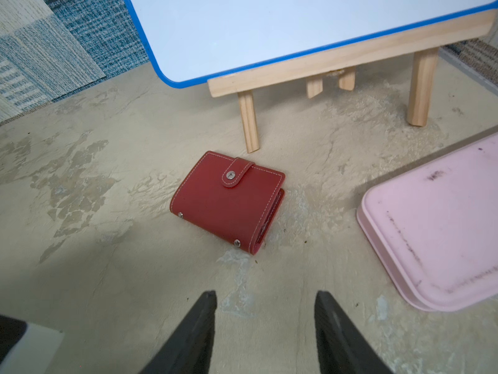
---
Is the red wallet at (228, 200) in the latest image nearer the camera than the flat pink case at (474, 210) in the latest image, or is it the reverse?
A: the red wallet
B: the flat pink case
B
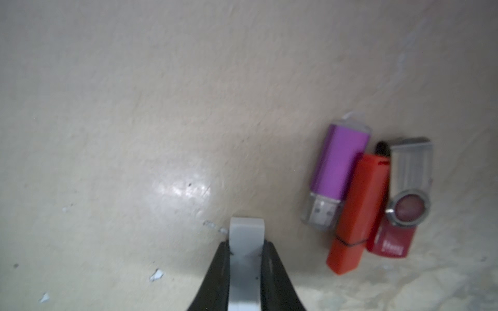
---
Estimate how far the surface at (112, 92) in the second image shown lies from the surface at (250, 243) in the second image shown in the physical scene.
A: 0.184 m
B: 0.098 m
B
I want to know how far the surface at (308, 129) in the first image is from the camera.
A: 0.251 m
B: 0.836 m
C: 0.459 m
A
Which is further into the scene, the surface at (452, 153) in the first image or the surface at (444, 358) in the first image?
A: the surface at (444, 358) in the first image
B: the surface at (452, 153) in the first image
B
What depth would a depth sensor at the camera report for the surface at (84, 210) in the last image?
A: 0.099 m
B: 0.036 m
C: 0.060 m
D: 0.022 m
A
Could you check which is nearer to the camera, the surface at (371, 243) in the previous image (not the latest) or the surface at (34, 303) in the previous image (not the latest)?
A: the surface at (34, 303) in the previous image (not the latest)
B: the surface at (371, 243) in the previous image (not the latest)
B
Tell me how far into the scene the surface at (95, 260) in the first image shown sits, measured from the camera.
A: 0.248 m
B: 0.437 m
A
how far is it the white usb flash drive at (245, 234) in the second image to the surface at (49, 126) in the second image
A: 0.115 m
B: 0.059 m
A
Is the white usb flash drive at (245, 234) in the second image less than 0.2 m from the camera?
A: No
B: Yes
B
